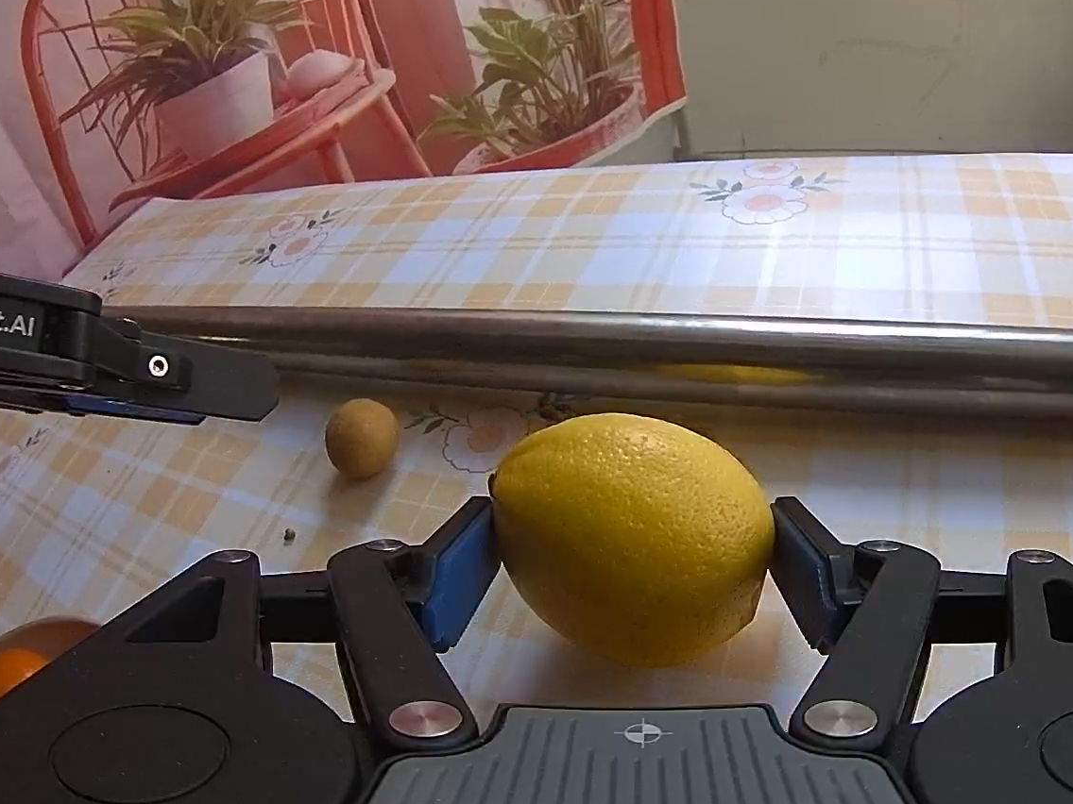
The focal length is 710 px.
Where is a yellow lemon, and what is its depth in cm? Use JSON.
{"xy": [635, 528], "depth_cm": 11.3}
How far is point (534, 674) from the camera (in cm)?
16.8
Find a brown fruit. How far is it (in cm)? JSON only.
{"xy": [363, 439], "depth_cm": 22.1}
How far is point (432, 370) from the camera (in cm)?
24.5
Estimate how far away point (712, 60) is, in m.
1.22
